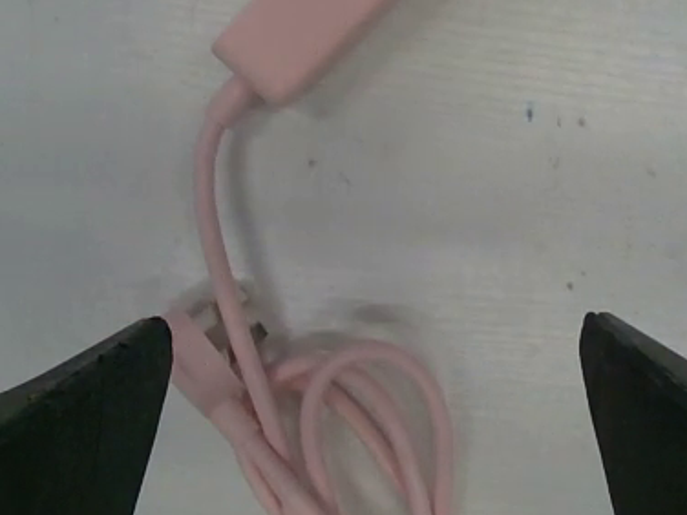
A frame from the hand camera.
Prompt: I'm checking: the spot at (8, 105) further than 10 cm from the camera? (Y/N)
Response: Y.

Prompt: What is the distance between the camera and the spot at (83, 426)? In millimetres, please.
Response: Maybe 112 mm.

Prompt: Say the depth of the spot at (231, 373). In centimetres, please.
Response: 25.1 cm or so.

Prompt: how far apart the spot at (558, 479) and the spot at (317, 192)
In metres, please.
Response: It's about 0.139 m.

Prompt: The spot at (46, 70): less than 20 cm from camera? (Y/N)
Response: N.

